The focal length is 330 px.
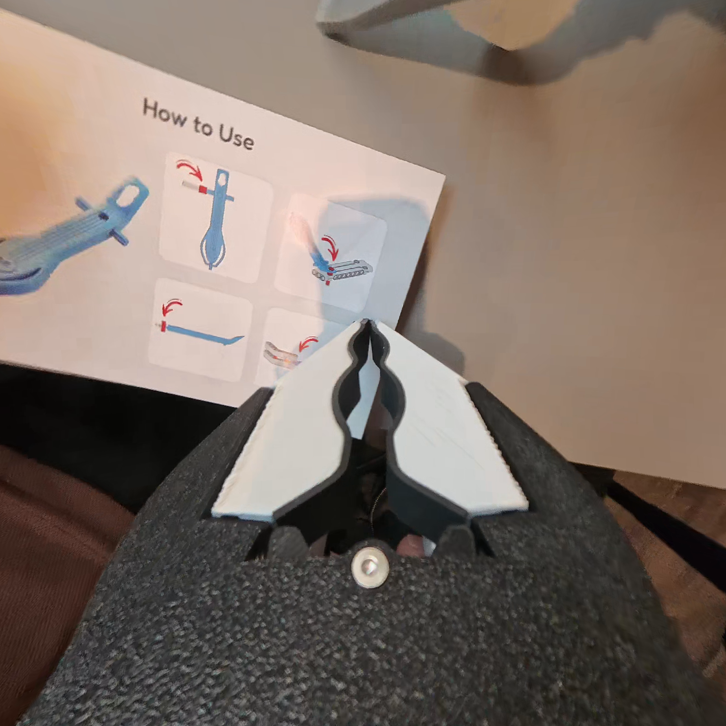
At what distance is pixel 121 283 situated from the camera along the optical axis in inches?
5.64

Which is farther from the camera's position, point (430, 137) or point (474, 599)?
point (430, 137)

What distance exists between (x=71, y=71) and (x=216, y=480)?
15.5 cm

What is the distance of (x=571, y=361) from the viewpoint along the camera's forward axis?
0.549 feet

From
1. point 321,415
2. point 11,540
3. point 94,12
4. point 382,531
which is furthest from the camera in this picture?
point 382,531

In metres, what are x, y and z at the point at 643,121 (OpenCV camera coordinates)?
(0.117, -0.101, 0.131)

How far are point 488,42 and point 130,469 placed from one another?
0.330 meters

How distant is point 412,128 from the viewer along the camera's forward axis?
0.130 m

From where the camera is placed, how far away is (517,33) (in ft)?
0.362

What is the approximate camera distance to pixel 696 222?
0.145 metres

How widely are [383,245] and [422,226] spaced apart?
19mm

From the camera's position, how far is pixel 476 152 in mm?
134

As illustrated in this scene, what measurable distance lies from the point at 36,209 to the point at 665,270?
0.276 meters

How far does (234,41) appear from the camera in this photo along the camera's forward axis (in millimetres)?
119

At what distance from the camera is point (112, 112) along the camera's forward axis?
123 millimetres

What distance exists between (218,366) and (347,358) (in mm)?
79

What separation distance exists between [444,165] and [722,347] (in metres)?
0.176

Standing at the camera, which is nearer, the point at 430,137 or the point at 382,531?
the point at 430,137

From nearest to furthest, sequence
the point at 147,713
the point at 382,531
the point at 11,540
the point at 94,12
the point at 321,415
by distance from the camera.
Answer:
the point at 147,713 → the point at 321,415 → the point at 94,12 → the point at 11,540 → the point at 382,531

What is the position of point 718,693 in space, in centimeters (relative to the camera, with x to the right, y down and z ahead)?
(189.9, 175.9, 170.4)

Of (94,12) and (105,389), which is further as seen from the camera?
(105,389)

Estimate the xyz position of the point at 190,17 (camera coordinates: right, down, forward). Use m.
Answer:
(-0.061, -0.122, 0.117)

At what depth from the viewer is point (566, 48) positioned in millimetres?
122
